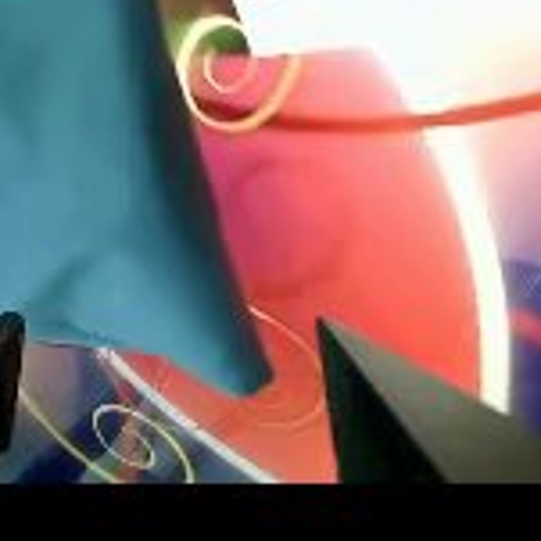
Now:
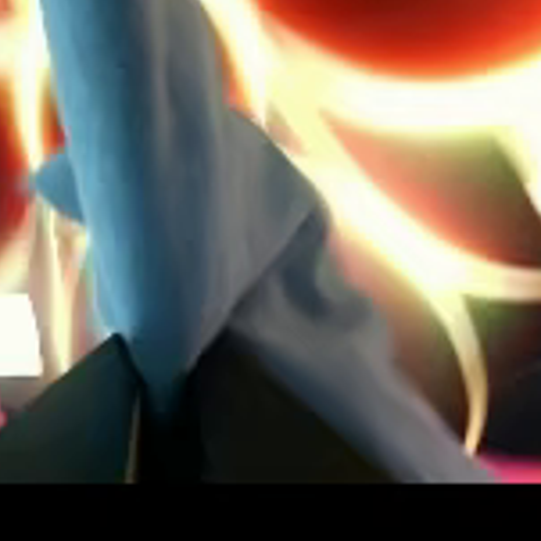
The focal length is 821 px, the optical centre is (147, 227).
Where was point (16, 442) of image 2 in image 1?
on the gripper
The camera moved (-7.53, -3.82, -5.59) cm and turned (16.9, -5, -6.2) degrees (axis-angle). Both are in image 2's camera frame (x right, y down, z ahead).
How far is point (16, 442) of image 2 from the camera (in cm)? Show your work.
Same point in image 1: it moves with the camera, so can't triangulate
Depth by eye ≈ 11.0 cm
